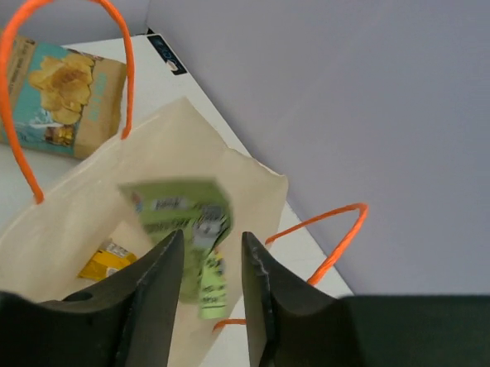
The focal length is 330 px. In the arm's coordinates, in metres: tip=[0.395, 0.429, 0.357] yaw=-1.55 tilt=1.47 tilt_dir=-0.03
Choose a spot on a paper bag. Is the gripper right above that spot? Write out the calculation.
Paper bag: at (38, 255)
Spot straight below the gripper: (113, 345)
Gap right in the image ≈ -0.084 m
Gap up in the image ≈ 0.022 m
Image right, in the arm's axes = (cos(yaw), sin(yaw)) = (cos(-1.55), sin(-1.55)) = (0.021, -1.000)
Image up, in the arm's axes = (-sin(yaw), cos(yaw)) = (1.000, 0.021)
Move = gap right × image right + gap up × image up = -0.084 × (0.021, -1.000) + 0.022 × (1.000, 0.021) = (0.020, 0.084) m
Goal = tip + move = (0.395, 0.429) + (0.020, 0.084) = (0.415, 0.513) m
Distance to move = √(0.020² + 0.084²) = 0.086 m
Lined up (within 0.02 m)? 0.086 ≥ 0.02, so no
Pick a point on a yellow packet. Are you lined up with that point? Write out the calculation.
Yellow packet: at (112, 258)
Spot straight below the gripper: (113, 345)
Gap right in the image ≈ -0.025 m
Gap up in the image ≈ 0.100 m
Image right, in the arm's axes = (cos(yaw), sin(yaw)) = (cos(-1.55), sin(-1.55)) = (0.021, -1.000)
Image up, in the arm's axes = (-sin(yaw), cos(yaw)) = (1.000, 0.021)
Move = gap right × image right + gap up × image up = -0.025 × (0.021, -1.000) + 0.100 × (1.000, 0.021) = (0.099, 0.027) m
Goal = tip + move = (0.395, 0.429) + (0.099, 0.027) = (0.494, 0.456) m
Distance to move = √(0.099² + 0.027²) = 0.103 m
Lined up (within 0.02 m)? 0.103 ≥ 0.02, so no
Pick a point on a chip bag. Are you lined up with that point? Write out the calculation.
Chip bag: at (65, 91)
Spot straight below the gripper: (113, 345)
Gap right in the image ≈ -0.135 m
Gap up in the image ≈ 0.304 m
Image right, in the arm's axes = (cos(yaw), sin(yaw)) = (cos(-1.55), sin(-1.55)) = (0.021, -1.000)
Image up, in the arm's axes = (-sin(yaw), cos(yaw)) = (1.000, 0.021)
Move = gap right × image right + gap up × image up = -0.135 × (0.021, -1.000) + 0.304 × (1.000, 0.021) = (0.301, 0.141) m
Goal = tip + move = (0.395, 0.429) + (0.301, 0.141) = (0.696, 0.570) m
Distance to move = √(0.301² + 0.141²) = 0.332 m
Lined up (within 0.02 m)? 0.332 ≥ 0.02, so no
